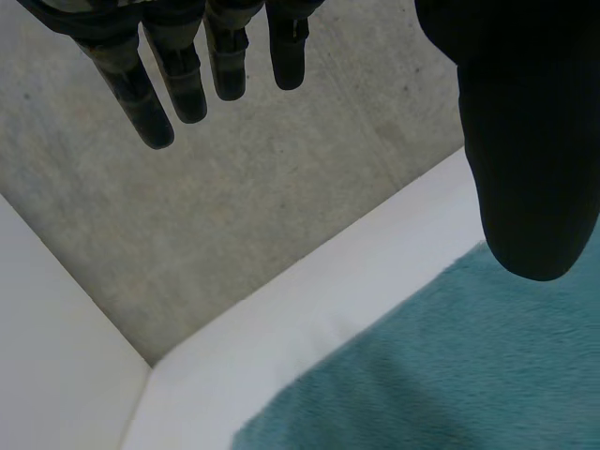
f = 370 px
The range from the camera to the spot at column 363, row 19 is 63.7cm.
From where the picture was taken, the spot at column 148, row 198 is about 61.9cm away.
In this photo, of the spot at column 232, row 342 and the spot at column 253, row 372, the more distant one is the spot at column 232, row 342.
